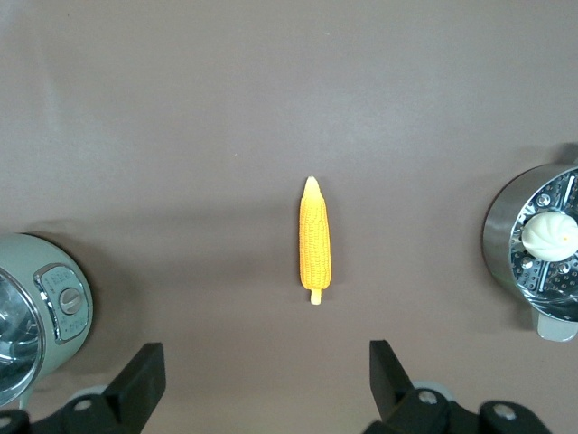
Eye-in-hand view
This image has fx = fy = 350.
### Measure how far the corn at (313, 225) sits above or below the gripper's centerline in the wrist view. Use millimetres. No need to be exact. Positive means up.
4

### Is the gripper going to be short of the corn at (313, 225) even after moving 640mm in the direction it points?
No

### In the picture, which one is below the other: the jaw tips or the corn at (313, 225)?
The jaw tips

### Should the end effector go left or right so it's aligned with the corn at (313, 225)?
right

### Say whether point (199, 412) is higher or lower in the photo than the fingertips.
Lower

